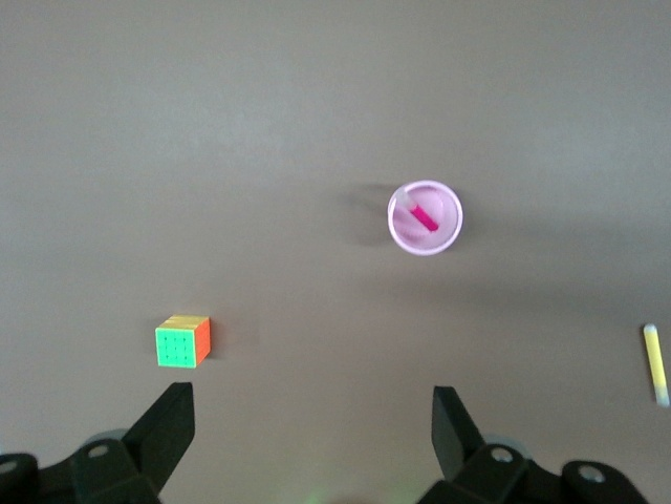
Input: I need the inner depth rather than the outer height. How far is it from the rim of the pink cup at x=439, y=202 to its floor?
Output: Around 3.5 inches
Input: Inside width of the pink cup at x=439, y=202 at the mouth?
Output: Around 3.3 inches
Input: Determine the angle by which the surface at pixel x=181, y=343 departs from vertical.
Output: Around 89°
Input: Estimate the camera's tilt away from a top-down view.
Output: Around 12°
